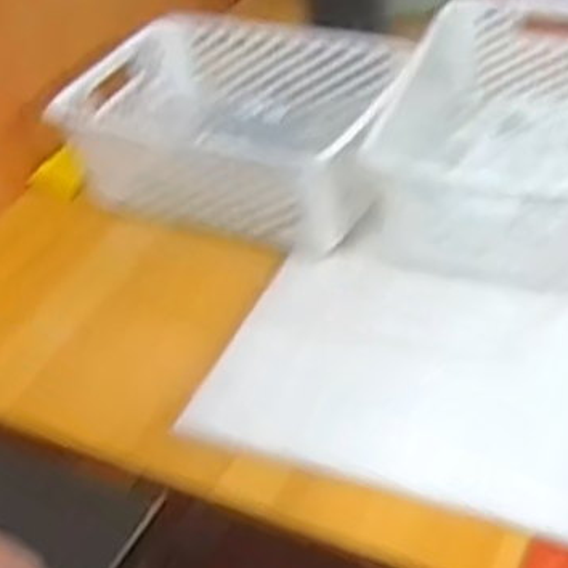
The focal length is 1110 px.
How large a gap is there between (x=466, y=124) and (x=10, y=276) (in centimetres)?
46.3

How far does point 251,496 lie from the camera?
2.619 feet

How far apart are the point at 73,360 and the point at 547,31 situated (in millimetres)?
550

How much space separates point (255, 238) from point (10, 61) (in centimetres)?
33.4

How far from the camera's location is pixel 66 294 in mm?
976

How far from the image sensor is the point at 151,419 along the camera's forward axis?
37.17 inches

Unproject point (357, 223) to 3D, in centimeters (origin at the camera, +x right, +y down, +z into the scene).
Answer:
(6.5, -5.3, 98.1)

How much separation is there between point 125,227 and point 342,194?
0.683 feet

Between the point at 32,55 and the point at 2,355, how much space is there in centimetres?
37.0

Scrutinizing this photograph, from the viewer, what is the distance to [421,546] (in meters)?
0.76

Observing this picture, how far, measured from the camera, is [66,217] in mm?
1058

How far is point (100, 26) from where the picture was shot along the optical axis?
124.0 centimetres

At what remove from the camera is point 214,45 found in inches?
43.59

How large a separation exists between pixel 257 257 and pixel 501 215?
0.22 metres

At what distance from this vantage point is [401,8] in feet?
3.90

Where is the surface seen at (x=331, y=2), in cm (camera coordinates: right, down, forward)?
(5.0, -29.7, 115.9)

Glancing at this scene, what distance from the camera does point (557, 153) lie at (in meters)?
1.02

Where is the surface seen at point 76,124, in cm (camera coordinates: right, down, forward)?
(-20.0, -15.4, 106.3)
